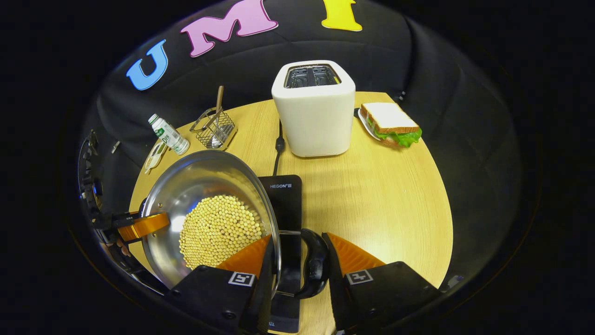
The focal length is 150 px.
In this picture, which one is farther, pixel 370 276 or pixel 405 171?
pixel 405 171

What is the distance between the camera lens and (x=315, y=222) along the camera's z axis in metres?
0.235

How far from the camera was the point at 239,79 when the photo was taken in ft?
1.623

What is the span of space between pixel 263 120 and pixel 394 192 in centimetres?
40.8

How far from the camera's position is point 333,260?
8.4cm

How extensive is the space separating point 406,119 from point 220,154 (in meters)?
0.364

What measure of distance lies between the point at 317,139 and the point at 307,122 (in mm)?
45

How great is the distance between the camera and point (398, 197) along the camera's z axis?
225mm

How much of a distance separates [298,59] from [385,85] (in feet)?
1.442

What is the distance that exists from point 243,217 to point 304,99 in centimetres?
20.1

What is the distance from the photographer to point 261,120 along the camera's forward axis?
0.427 metres

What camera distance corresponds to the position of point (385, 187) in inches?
9.51

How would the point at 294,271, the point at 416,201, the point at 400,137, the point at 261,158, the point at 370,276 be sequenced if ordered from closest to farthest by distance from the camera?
the point at 370,276 < the point at 294,271 < the point at 416,201 < the point at 400,137 < the point at 261,158

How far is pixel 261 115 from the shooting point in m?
0.444

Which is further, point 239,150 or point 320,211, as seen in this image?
point 239,150

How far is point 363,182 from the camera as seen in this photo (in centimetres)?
25.7

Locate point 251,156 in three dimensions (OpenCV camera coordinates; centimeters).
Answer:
(-11.5, -3.9, 35.2)

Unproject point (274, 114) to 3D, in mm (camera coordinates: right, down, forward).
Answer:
(-74, -200, 433)

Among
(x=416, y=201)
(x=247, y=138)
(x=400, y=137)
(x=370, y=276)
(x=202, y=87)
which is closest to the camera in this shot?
(x=370, y=276)

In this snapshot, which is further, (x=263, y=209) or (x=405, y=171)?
(x=405, y=171)

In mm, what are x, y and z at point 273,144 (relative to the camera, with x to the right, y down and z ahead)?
(-61, -72, 358)

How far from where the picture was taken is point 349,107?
0.191 m

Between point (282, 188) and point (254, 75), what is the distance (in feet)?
1.867
